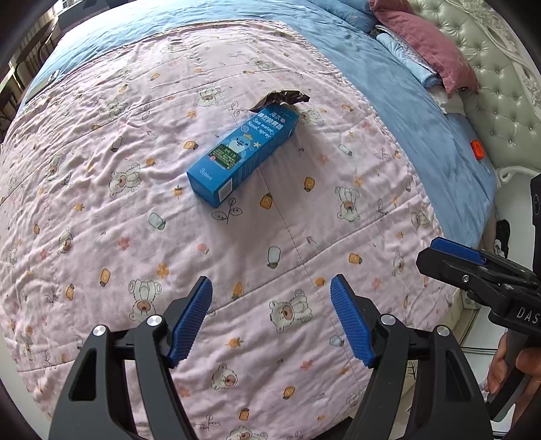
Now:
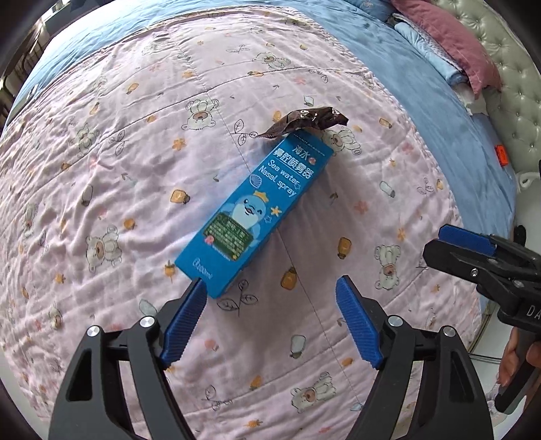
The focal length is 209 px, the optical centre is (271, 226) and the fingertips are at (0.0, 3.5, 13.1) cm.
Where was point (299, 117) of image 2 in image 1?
[274, 92]
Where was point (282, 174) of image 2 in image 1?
[262, 126]
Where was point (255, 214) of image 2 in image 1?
[243, 145]
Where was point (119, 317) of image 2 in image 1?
[128, 230]
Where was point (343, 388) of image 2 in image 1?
[319, 311]
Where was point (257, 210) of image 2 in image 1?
[245, 143]
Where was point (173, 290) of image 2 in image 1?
[179, 205]
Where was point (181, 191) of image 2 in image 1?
[192, 141]
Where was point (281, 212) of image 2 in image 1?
[260, 145]
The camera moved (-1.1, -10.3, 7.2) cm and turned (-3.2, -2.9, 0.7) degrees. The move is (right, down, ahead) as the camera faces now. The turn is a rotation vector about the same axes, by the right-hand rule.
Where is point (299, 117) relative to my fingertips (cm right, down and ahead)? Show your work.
Match in image 1: (274, 92)
Lens distortion: too large to triangulate
Depth by eye ≈ 16.9 cm
Right of the camera ≈ 2.6 cm
Down from the camera ≈ -9.8 cm
Offset = (right, down, depth) − fingertips = (2.6, -9.8, 16.9) − (0.0, 3.5, 13.1) = (2.6, -13.3, 3.8) cm
Between the fingers? no
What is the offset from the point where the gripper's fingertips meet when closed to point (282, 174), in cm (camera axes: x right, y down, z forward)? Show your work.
Match in image 1: (262, 126)
Lens distortion: too large to triangulate
Depth by eye ≈ 17.8 cm
Right of the camera ≈ 1.0 cm
Down from the camera ≈ -4.6 cm
Offset = (right, down, depth) − fingertips = (1.0, -4.6, 17.8) − (0.0, 3.5, 13.1) = (1.0, -8.1, 4.7) cm
Between the fingers? no
